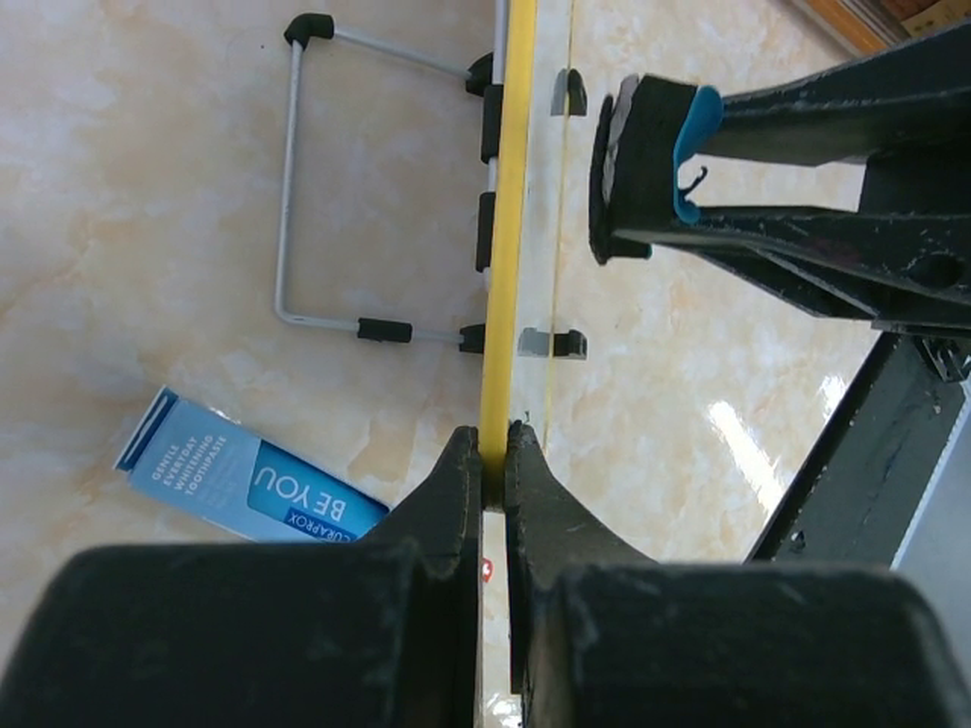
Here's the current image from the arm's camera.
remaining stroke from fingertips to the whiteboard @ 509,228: 1.5 cm
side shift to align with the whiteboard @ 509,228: 0.2 cm right
